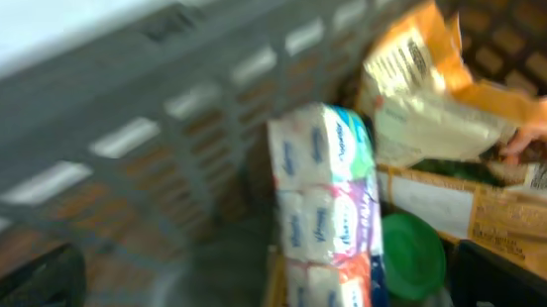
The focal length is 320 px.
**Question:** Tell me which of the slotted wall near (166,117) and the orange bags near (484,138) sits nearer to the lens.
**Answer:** the slotted wall

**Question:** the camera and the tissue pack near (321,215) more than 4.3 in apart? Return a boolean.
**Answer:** true

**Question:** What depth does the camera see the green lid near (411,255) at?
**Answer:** roughly 9.9 in

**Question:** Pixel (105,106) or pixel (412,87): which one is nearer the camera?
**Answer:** pixel (105,106)

